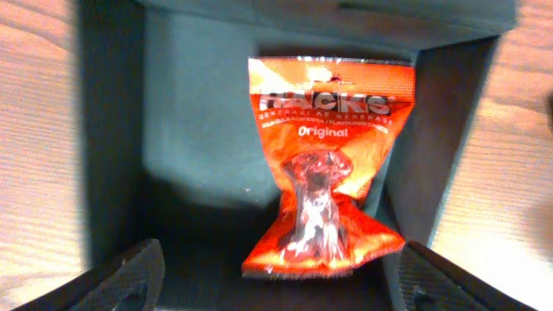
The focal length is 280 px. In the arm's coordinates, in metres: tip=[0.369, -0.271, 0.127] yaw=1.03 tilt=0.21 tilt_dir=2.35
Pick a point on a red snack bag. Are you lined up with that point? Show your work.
Red snack bag: pixel (333, 104)
Where the gripper would land: (269, 168)
Error right in the picture ≈ 0.040 m
Error up in the picture ≈ 0.044 m
Picture right, in the arm's axes = (cos(yaw), sin(yaw)) = (cos(1.03), sin(1.03)) = (0.515, 0.857)
Picture up, in the arm's axes = (-sin(yaw), cos(yaw)) = (-0.857, 0.515)
Move = error right × picture right + error up × picture up = 0.040 × (0.515, 0.857) + 0.044 × (-0.857, 0.515) = (-0.017, 0.057) m
Goal = tip + move = (0.369, -0.271) + (-0.017, 0.057) = (0.352, -0.214) m
Distance to move = √((-0.017)² + 0.057²) = 0.059 m
Lined up (within 0.02 m)? 0.059 ≥ 0.02, so no
